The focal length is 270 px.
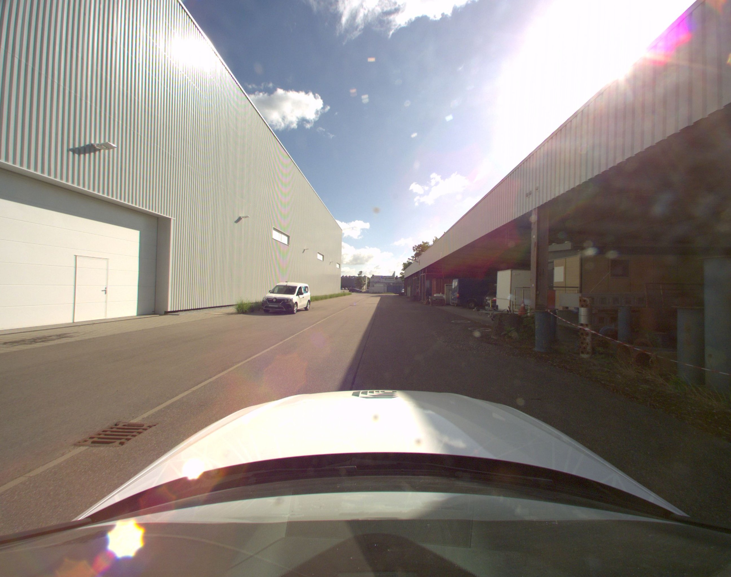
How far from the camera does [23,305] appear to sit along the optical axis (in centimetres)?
799

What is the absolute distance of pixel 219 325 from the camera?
10.4m

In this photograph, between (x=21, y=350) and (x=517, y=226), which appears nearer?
(x=21, y=350)

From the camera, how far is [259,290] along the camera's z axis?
21543 millimetres

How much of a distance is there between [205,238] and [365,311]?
10.3 metres

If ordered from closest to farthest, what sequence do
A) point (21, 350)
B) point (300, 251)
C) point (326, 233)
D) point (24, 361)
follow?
1. point (24, 361)
2. point (21, 350)
3. point (300, 251)
4. point (326, 233)

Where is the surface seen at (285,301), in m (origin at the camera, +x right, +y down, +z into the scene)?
(-4.64, 0.79, 14.94)

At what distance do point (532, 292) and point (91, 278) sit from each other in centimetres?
1499

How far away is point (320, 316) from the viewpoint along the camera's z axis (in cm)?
1480

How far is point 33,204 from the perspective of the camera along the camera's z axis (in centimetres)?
817

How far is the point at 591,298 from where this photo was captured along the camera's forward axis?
680 centimetres

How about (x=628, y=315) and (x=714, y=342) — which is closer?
(x=714, y=342)

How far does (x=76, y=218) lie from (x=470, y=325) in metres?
14.8

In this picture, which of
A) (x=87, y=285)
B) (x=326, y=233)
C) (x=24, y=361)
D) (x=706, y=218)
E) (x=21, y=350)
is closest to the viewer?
(x=24, y=361)

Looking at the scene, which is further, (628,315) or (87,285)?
(87,285)

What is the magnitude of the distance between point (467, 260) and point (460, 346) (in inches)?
1111

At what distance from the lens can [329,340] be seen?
326 inches

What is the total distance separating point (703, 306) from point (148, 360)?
31.5 ft

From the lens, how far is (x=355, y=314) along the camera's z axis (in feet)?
54.0

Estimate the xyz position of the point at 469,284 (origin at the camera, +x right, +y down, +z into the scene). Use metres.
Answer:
(7.48, -0.17, 20.61)

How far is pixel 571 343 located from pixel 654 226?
1211cm

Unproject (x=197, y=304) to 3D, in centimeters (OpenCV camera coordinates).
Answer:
(-916, 94, 1450)

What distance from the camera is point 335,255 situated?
54230 millimetres
